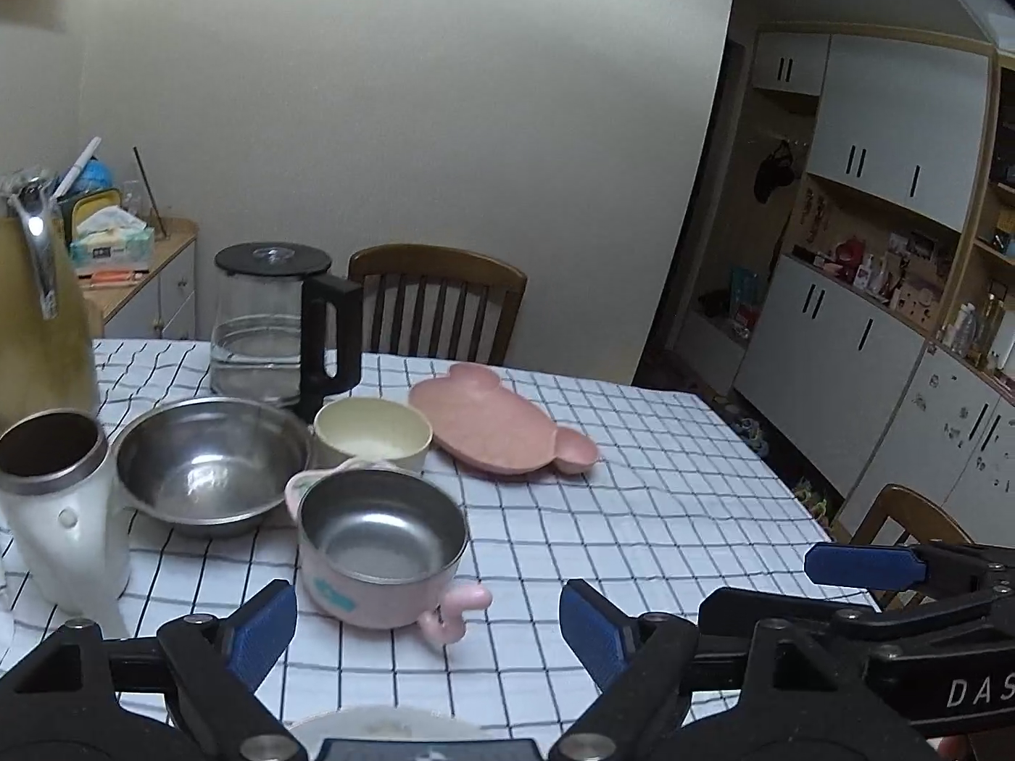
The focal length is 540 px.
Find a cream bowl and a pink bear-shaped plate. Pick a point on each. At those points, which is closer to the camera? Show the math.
Cream bowl: pixel (374, 433), depth: about 56.4 cm
Pink bear-shaped plate: pixel (497, 430), depth: about 65.2 cm
Comparison: 56.4 < 65.2
Closer: cream bowl
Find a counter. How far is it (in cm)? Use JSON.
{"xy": [617, 484], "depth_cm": 61.3}
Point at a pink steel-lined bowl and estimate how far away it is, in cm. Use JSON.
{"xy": [381, 549], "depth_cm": 42.9}
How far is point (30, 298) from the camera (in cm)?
40.1
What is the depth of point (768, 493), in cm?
66.1
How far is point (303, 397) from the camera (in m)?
0.577
